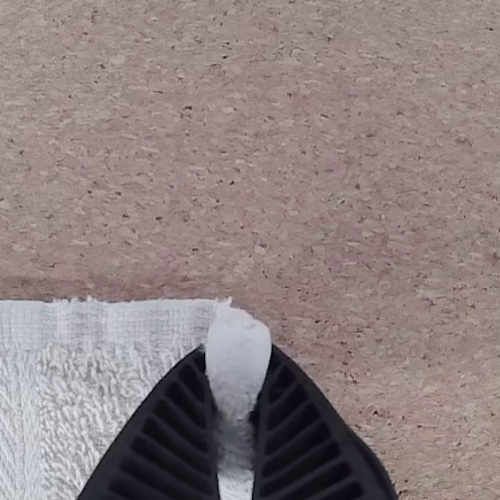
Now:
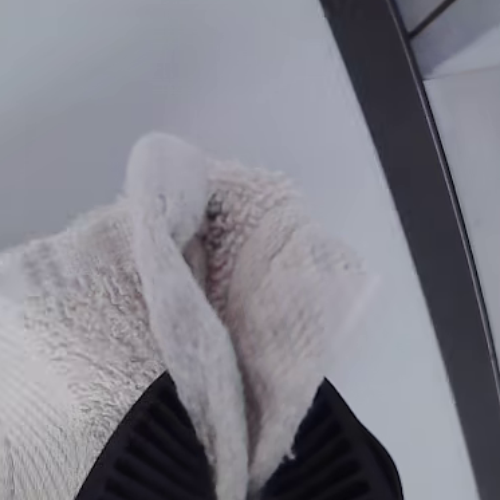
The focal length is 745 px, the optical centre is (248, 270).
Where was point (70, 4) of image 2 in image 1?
out of view
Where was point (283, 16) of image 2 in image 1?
out of view
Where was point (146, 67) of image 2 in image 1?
out of view
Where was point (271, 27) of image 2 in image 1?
out of view
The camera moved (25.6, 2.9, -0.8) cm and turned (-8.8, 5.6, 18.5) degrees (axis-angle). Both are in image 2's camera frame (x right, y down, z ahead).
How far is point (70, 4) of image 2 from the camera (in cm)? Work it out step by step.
Match in image 1: out of view, so can't triangulate
Estimated depth ≈ 15.9 cm
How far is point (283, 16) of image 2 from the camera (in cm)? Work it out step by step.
Match in image 1: out of view, so can't triangulate
Estimated depth ≈ 18.0 cm
